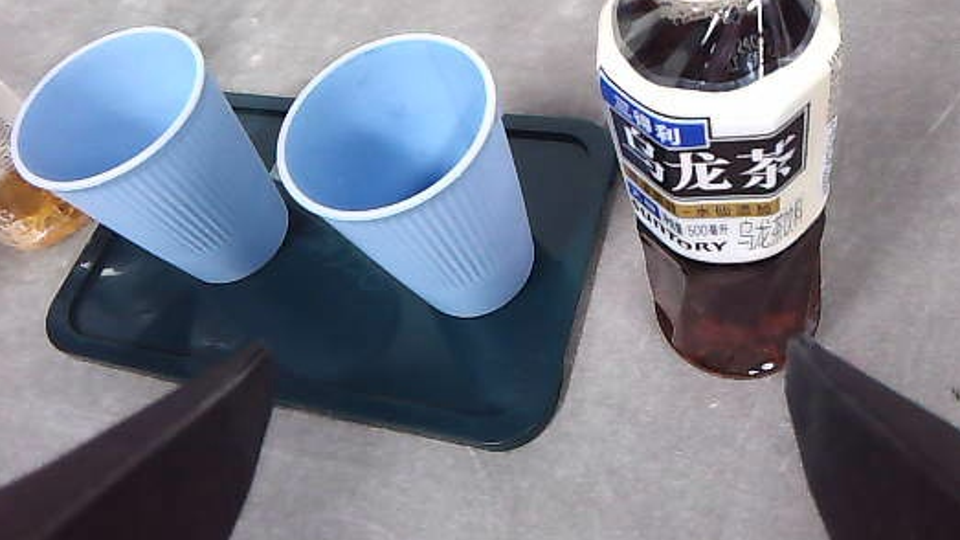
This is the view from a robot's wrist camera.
To approach the blue cup at (129, 131) from its side facing toward the gripper, should you come in from the right or left, in the camera's view? Return JSON.
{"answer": "right"}
After rotating the frame by 180°, which direction from the blue cup at (129, 131), right or left, would you look to find the bottle at (720, 43)? Return JSON.
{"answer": "left"}
If air were blown at the bottle at (720, 43) from the outside inward toward the photo's middle, which way would the bottle at (720, 43) be pushed, left or right? Return JSON.
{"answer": "left"}
